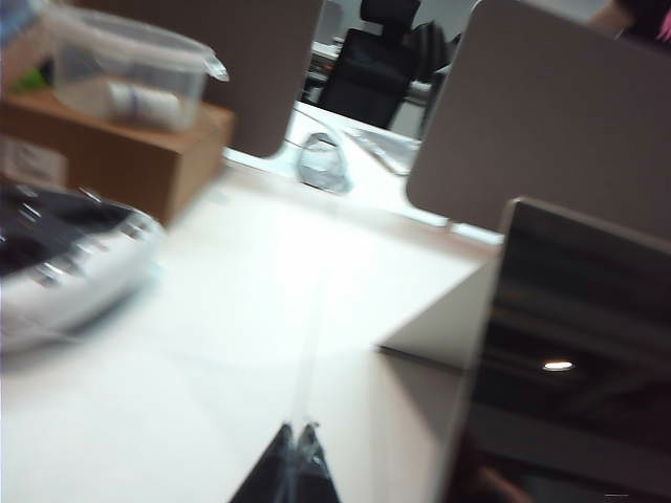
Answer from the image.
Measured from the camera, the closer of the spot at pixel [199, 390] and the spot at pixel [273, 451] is the spot at pixel [273, 451].
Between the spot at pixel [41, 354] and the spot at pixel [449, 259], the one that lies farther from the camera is the spot at pixel [449, 259].
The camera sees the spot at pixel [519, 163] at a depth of 73.4 centimetres.
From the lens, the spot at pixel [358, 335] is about 44.4 centimetres away.
